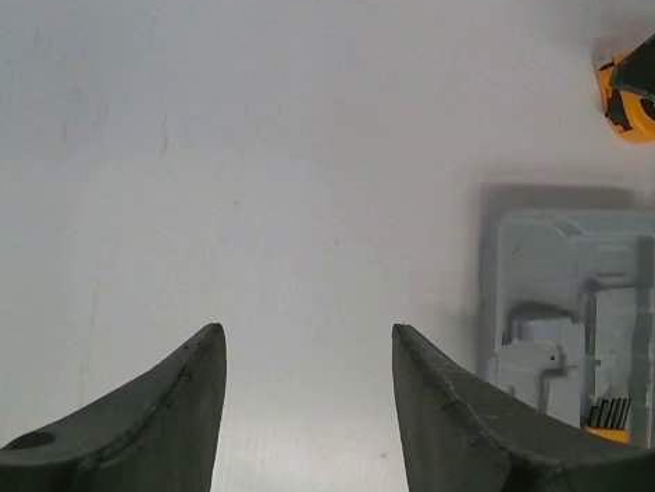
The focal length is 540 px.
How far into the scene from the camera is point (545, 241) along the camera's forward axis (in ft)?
1.110

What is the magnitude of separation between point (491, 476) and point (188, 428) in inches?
2.37

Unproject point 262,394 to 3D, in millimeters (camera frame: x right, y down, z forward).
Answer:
(-36, 82, 297)

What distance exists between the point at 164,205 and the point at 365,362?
0.142 metres

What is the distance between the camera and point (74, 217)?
27.0 cm

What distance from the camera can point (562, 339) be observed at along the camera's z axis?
0.332m

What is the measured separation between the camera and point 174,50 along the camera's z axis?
0.282 m

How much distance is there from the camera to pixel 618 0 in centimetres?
35.4

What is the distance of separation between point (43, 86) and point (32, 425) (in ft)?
0.558

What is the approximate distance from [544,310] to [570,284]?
0.084 ft

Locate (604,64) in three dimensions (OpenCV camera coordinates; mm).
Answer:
(176, -116, 352)

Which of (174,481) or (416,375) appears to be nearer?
(174,481)

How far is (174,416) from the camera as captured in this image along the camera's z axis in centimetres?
9.2

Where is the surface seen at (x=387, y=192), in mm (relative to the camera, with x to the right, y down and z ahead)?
(34, -31, 315)

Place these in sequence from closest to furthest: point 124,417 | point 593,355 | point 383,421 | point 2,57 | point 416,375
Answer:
1. point 124,417
2. point 416,375
3. point 2,57
4. point 383,421
5. point 593,355

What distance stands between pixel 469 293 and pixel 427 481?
0.778ft

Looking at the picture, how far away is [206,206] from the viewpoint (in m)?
0.287

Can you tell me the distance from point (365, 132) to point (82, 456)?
269 mm

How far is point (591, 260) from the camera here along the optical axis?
13.63 inches

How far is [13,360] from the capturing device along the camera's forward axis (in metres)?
0.263

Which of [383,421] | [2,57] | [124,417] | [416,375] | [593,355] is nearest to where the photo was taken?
[124,417]

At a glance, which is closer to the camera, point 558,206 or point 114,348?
point 114,348

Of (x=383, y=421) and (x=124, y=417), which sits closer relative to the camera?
(x=124, y=417)
